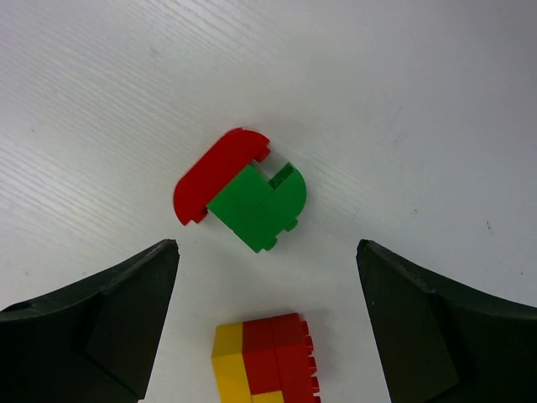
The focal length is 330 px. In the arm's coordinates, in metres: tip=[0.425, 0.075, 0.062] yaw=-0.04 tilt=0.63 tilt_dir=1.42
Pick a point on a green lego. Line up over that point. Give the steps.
Green lego: pixel (258, 207)
Spot straight below the gripper: (262, 228)
Error right in the image ≈ -0.001 m
Error up in the image ≈ 0.011 m
Image right, in the arm's axes = (cos(yaw), sin(yaw)) = (cos(-0.04), sin(-0.04)) = (0.999, -0.040)
Image up, in the arm's axes = (-sin(yaw), cos(yaw)) = (0.040, 0.999)
Move = error right · image right + error up · image up = -0.001 · (0.999, -0.040) + 0.011 · (0.040, 0.999) = (-0.001, 0.011) m
Goal = tip + move = (0.425, 0.075) + (-0.001, 0.011) = (0.424, 0.086) m
Distance to move = √((-0.001)² + 0.011²) = 0.011 m
Lined up already (within 0.02 m)? 0.011 < 0.02, so yes
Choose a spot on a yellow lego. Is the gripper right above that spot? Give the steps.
Yellow lego: pixel (228, 361)
Spot straight below the gripper: (262, 228)
Error right in the image ≈ -0.021 m
Error up in the image ≈ -0.084 m
Image right, in the arm's axes = (cos(yaw), sin(yaw)) = (cos(-0.04), sin(-0.04)) = (0.999, -0.040)
Image up, in the arm's axes = (-sin(yaw), cos(yaw)) = (0.040, 0.999)
Move = error right · image right + error up · image up = -0.021 · (0.999, -0.040) + (-0.084) · (0.040, 0.999) = (-0.024, -0.083) m
Goal = tip + move = (0.425, 0.075) + (-0.024, -0.083) = (0.401, -0.008) m
Distance to move = √((-0.024)² + (-0.083)²) = 0.086 m
Lined up (within 0.02 m)? 0.086 ≥ 0.02, so no
